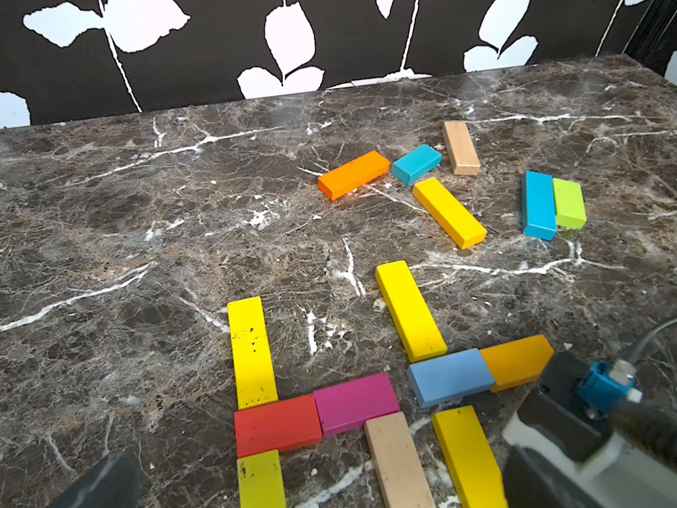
> What distance is the red bar located at (280, 426) from the robot's fingertips in millimeters? No need to be exact.
The gap is 190 mm.
> What distance is the pink bar located at (359, 400) from the robot's fingertips in millimeters? No need to be exact.
The gap is 199 mm.
> What distance is the yellow bar located at (420, 334) from the robot's fingertips in millimeters? No need to be exact.
The gap is 241 mm.
